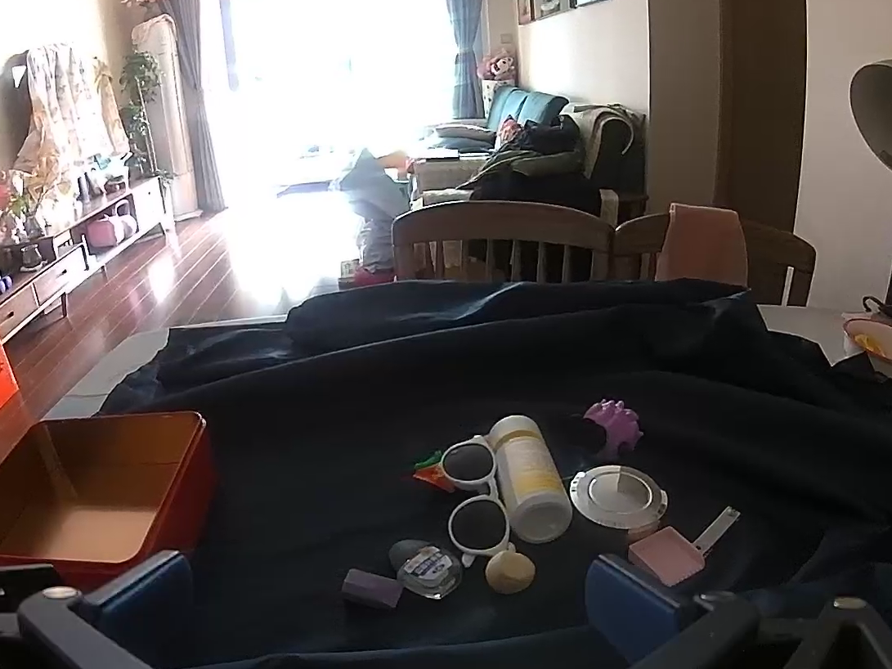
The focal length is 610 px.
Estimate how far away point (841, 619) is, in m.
0.070
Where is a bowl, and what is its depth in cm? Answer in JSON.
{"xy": [883, 345], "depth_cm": 52.6}
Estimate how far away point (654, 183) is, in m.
2.021
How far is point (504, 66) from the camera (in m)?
4.144
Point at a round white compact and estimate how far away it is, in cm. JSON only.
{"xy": [617, 496], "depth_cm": 42.1}
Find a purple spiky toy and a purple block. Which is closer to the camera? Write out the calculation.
Purple spiky toy: pixel (613, 423), depth: about 46.9 cm
Purple block: pixel (372, 588), depth: about 38.2 cm
Comparison: 38.2 < 46.9
Closer: purple block
